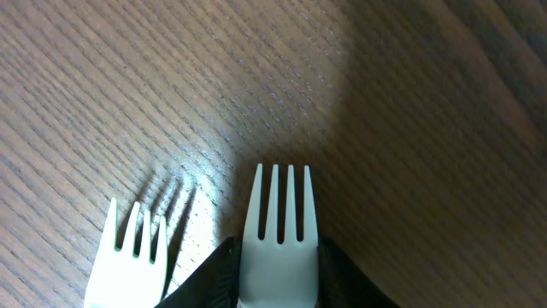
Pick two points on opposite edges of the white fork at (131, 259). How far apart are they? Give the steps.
Physical size ≈ 2.4 cm
Edge pixels: (98, 251), (166, 269)
Apparent size = √((166 - 98)² + (269 - 251)²) = 70 px
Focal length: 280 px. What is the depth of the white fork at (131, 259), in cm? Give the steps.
Distance from the camera = focal length × physical size / apparent size = 280 × 2.4 / 70 = 9.6 cm
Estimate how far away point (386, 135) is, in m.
0.092
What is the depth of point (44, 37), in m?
0.091
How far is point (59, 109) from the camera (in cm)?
9.4
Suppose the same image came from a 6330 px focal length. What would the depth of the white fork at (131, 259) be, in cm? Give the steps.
Distance from the camera = focal length × physical size / apparent size = 6330 × 2.4 / 70 = 217.0 cm
